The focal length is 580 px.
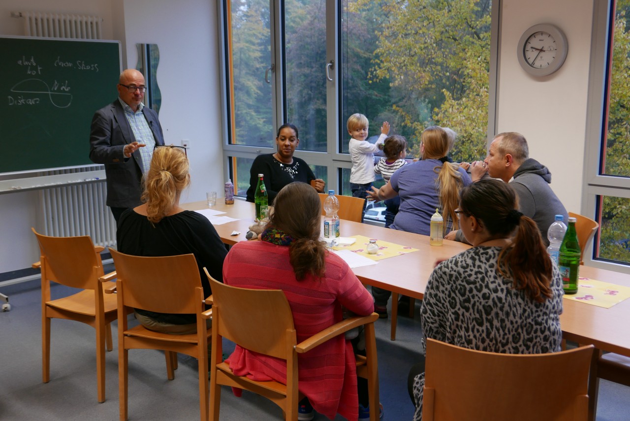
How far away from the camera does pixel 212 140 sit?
652 cm

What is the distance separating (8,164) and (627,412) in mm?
4620

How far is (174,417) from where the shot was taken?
2699 mm

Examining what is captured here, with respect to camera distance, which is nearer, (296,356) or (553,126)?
(296,356)

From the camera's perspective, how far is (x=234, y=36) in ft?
21.0

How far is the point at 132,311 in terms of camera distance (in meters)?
2.83

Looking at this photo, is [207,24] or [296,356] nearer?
[296,356]

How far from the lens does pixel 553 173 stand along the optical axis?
4094 mm

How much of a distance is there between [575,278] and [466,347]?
0.75m

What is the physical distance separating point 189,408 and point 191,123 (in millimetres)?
4042

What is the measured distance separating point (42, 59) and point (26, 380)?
2.86 meters

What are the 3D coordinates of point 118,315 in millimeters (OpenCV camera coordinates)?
(-882, 472, 2600)

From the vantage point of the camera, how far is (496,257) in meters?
1.64

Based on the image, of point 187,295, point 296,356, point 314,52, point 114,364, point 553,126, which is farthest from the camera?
point 314,52

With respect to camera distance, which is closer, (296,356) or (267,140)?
(296,356)

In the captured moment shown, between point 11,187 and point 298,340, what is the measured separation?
3.55m

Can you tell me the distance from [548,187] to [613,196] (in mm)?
1510

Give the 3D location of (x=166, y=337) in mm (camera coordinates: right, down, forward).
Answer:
(-649, 553, 2518)

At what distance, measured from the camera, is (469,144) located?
4.62 metres

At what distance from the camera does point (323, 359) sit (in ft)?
6.90

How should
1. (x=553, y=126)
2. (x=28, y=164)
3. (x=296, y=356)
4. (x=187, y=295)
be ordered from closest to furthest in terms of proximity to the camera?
(x=296, y=356) < (x=187, y=295) < (x=553, y=126) < (x=28, y=164)

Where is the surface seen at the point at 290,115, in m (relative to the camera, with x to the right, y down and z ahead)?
(-0.26, -1.00, 6.10)

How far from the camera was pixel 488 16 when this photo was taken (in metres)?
4.35
